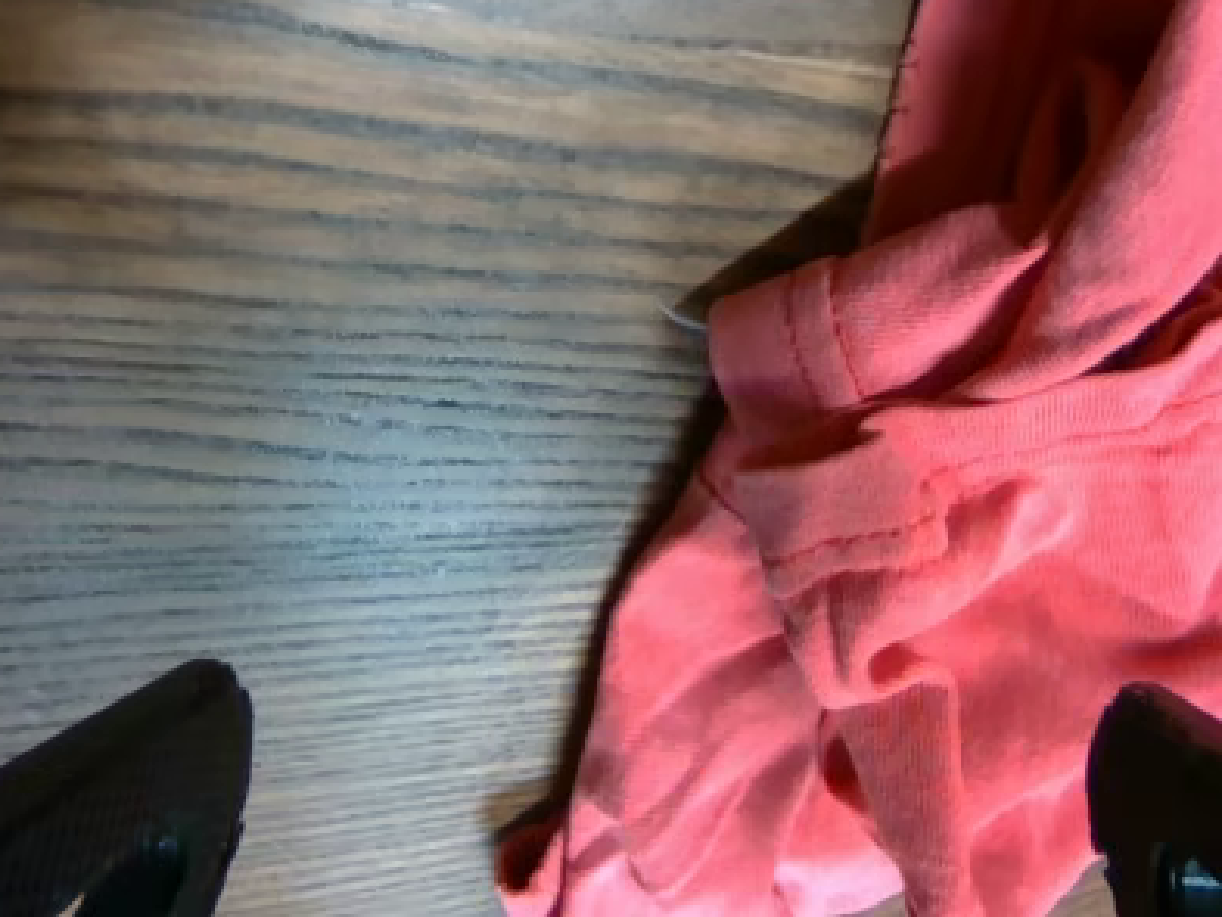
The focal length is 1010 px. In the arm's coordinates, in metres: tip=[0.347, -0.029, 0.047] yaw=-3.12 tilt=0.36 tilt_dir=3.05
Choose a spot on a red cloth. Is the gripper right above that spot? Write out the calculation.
Red cloth: pixel (1183, 430)
Spot straight below the gripper: (527, 413)
Error right in the picture: about 0.091 m
Error up in the picture: about -0.004 m
Picture right, in the arm's axes = (cos(yaw), sin(yaw)) = (cos(-3.12), sin(-3.12)) = (-1.000, -0.022)
Picture up, in the arm's axes = (-sin(yaw), cos(yaw)) = (0.022, -1.000)
Move = error right * picture right + error up * picture up = 0.091 * (-1.000, -0.022) + (-0.004) * (0.022, -1.000) = (-0.091, 0.002) m
New position = tip + move = (0.347, -0.029) + (-0.091, 0.002) = (0.256, -0.027) m
Distance to move = sqrt((-0.091)^2 + 0.002^2) = 0.091 m
Lined up (within 0.02 m)? 0.091 >= 0.02, so no
